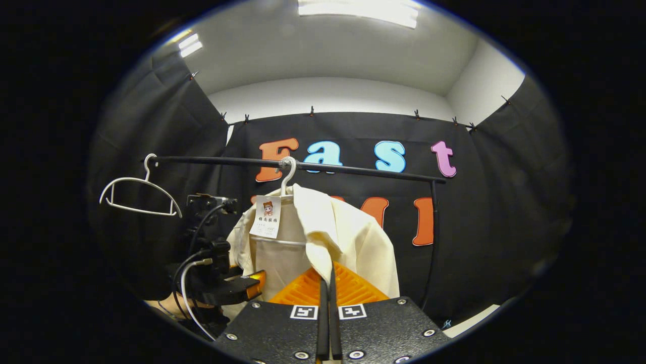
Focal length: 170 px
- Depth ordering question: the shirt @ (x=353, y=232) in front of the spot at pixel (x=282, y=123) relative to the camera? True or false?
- true
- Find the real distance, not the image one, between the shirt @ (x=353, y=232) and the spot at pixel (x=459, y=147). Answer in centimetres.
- roughly 132.4 centimeters
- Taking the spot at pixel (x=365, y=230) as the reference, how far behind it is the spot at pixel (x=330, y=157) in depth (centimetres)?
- Just about 82.1 centimeters.
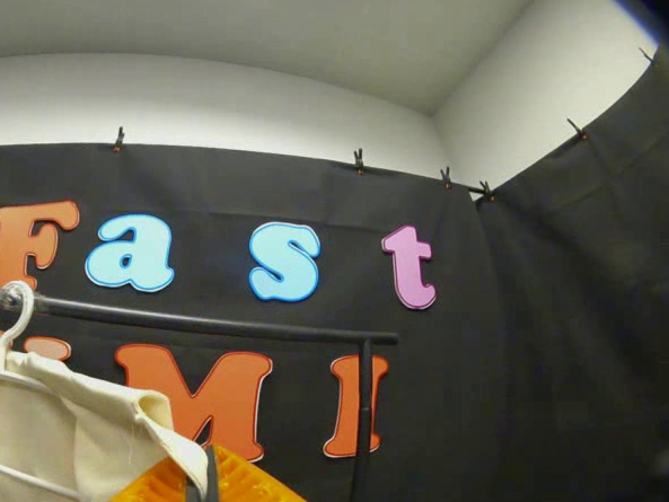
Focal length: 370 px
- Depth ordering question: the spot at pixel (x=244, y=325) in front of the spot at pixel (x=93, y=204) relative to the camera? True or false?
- true
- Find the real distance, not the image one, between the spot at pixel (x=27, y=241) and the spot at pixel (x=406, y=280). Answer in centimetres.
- roughly 117.0 centimeters
